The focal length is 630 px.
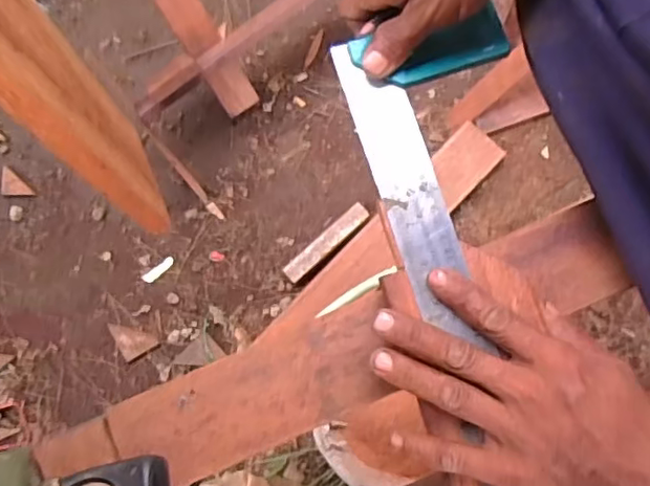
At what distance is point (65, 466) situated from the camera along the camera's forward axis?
1.306ft

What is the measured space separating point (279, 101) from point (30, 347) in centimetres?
61.0

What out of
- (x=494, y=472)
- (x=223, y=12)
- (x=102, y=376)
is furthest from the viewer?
(x=223, y=12)

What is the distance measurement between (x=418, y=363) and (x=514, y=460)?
0.240ft

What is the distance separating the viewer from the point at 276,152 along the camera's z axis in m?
1.130

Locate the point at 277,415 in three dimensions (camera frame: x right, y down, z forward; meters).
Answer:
(-0.031, 0.111, 0.403)

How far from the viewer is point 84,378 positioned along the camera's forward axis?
1059mm

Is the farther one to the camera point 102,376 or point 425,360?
point 102,376

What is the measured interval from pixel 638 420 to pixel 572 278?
0.340ft

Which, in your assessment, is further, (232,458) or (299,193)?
(299,193)

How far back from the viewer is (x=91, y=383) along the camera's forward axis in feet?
3.472

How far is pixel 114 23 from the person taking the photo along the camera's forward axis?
121.7 cm

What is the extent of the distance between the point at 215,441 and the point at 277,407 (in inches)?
1.72

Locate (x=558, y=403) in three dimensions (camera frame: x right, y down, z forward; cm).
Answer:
(12.6, 8.7, 34.0)

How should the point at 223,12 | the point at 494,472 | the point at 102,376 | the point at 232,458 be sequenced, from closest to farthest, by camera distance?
the point at 494,472
the point at 232,458
the point at 102,376
the point at 223,12

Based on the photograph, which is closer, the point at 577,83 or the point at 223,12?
the point at 577,83

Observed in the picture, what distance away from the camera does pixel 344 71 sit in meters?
0.421

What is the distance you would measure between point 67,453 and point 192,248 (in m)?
0.709

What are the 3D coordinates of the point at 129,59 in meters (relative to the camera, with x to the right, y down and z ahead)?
(-0.364, -0.343, 1.169)

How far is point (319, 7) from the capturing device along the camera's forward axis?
1.122 m

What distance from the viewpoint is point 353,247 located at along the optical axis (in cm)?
105.0

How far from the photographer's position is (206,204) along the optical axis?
43.65 inches

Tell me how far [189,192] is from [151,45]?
11.99 inches
